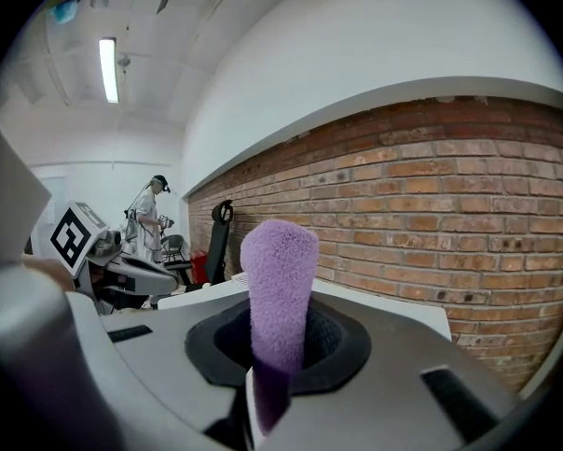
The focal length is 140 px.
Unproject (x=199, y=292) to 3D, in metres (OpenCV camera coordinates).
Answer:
(-0.331, 0.273, 0.493)

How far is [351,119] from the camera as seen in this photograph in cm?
45.1

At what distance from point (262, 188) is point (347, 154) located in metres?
0.540

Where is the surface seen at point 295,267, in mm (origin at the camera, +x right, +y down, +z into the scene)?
(7, 22, 71)

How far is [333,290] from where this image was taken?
521 mm

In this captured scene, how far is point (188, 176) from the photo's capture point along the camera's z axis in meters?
1.874

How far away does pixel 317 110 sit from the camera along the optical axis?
411 millimetres

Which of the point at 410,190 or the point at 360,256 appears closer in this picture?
the point at 410,190

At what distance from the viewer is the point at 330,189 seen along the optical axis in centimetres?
55.8

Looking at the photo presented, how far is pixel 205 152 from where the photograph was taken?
1264mm

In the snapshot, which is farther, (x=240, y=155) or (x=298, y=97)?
(x=240, y=155)

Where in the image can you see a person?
(151, 217)

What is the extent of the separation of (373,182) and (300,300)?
523mm

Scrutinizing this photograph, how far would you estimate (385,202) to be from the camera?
417 mm

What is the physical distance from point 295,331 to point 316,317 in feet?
0.045

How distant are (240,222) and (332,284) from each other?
802 millimetres

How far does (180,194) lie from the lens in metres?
2.532

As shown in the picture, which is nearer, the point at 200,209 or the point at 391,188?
the point at 391,188
